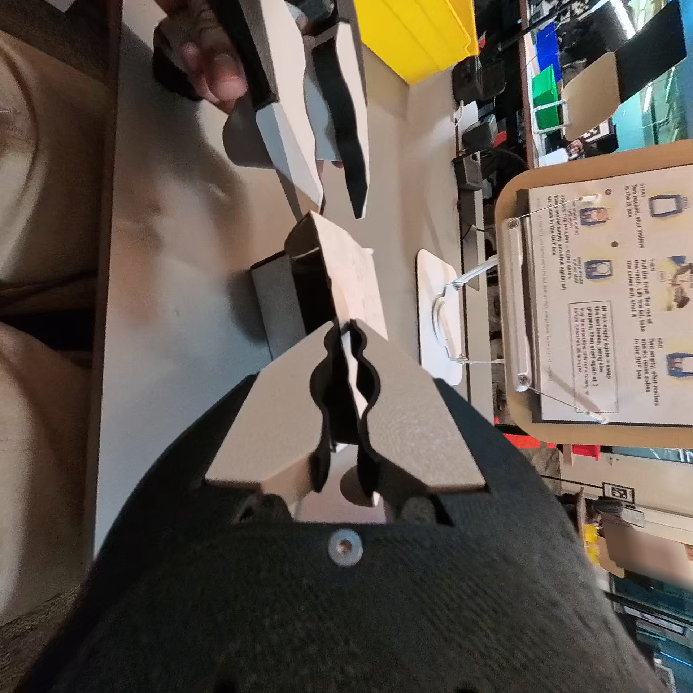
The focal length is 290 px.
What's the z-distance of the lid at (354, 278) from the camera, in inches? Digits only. 6.6
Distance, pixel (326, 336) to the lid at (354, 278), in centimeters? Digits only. 6.4
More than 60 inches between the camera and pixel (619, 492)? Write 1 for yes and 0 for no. 1
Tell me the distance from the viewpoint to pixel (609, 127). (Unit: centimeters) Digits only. 215.4
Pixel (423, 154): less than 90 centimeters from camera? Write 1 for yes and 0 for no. 1
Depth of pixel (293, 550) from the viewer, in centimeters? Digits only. 4.9
